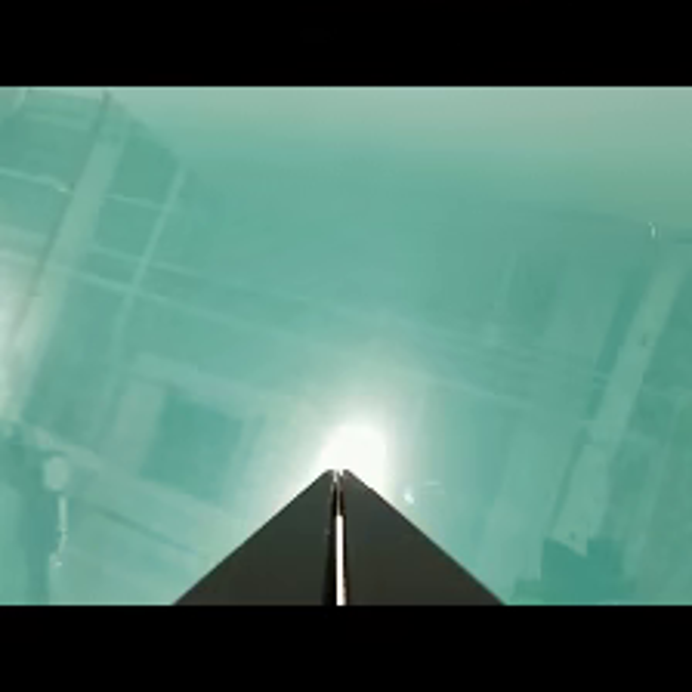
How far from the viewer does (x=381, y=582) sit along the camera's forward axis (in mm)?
119

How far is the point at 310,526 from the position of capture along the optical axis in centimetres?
13.3

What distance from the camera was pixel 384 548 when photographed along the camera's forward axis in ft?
0.409

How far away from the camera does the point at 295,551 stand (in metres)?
0.122

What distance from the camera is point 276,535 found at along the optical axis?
128 millimetres

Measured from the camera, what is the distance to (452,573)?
115 millimetres

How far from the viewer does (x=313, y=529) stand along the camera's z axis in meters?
0.132

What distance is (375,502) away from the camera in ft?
0.483
